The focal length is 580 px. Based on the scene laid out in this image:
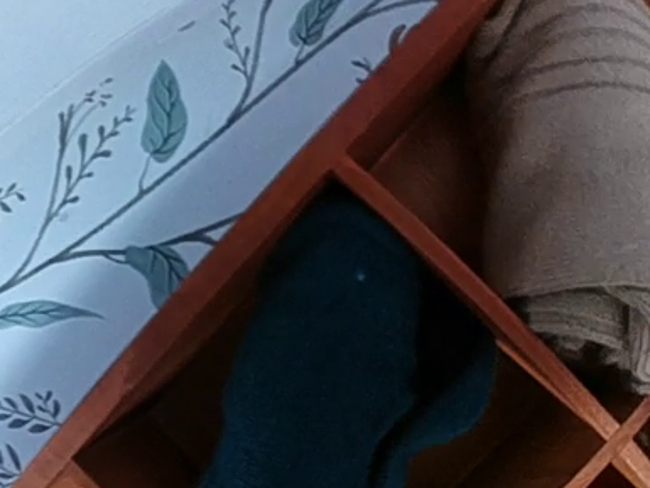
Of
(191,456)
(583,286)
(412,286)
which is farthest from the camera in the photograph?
(191,456)

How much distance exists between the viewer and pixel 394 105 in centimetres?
11.8

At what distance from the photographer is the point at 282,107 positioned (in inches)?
6.38

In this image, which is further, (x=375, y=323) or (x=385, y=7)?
(x=385, y=7)

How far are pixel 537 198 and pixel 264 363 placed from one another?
6.3 cm

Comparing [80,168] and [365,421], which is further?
[80,168]

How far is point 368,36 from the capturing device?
0.530 feet

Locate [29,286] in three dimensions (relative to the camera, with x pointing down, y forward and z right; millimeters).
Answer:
(12, 165, -93)

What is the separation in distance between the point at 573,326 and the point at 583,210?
0.85 inches

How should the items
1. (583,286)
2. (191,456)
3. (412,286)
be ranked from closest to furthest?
(583,286)
(412,286)
(191,456)

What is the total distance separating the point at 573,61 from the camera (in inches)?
4.26

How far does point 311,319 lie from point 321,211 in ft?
0.075

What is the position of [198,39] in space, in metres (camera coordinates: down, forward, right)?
(-0.063, 0.165, -0.037)

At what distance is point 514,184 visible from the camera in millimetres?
115

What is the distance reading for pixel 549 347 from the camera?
107 millimetres

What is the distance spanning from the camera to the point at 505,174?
4.62 inches

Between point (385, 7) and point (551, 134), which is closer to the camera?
point (551, 134)

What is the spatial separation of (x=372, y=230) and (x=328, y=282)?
1.4cm

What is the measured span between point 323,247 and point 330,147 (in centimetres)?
2.0

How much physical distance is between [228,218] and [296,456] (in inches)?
3.10

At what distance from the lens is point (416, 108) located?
143mm

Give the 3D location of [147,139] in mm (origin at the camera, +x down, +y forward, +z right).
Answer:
(-32, 165, -52)

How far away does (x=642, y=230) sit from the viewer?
92mm
